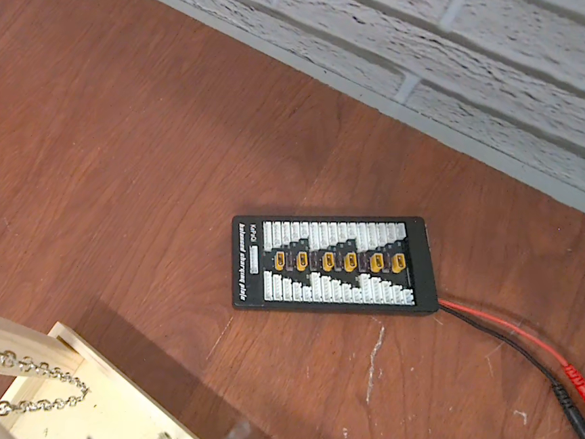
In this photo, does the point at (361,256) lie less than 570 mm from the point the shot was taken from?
Yep
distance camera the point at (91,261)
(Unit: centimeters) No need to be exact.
34 cm
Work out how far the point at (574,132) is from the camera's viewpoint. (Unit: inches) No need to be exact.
16 in
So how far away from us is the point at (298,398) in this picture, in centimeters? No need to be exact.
34 cm
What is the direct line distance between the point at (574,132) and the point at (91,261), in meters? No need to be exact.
0.37 m
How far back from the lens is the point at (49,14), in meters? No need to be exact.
0.41 m
